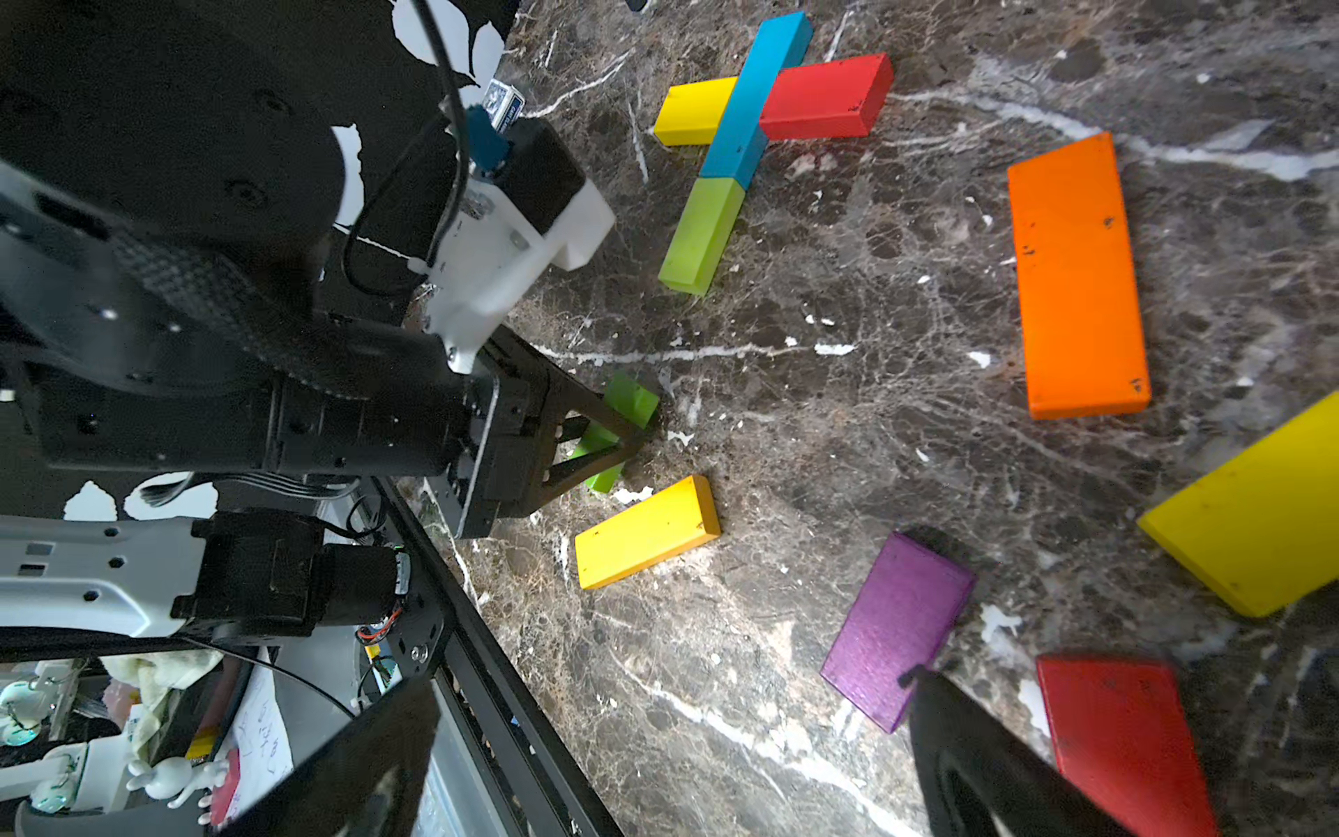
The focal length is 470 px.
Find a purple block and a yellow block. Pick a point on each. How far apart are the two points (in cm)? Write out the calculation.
Purple block: pixel (918, 588), depth ≈ 16.4 cm
Yellow block: pixel (671, 521), depth ≈ 23.8 cm
Gap across the image ≈ 8.5 cm
Depth gap = 23.8 − 16.4 = 7.4 cm
Distance = √(gap across the image² + depth gap²) = √(8.5² + 7.4²) = 11.3 cm
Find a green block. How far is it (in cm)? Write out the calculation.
Pixel: (708, 216)
Edges: (678, 224), (726, 243)
Size in the image = √((726 − 678)² + (243 − 224)²) = 52 px
Real size ≈ 3.2 cm
Distance = focal length × real size / size in the image = 470 × 3.2 / 52 = 28.9 cm
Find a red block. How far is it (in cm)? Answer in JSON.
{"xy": [1123, 739], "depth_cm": 12.6}
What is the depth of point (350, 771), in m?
0.07
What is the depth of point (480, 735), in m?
0.33
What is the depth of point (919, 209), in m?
0.21
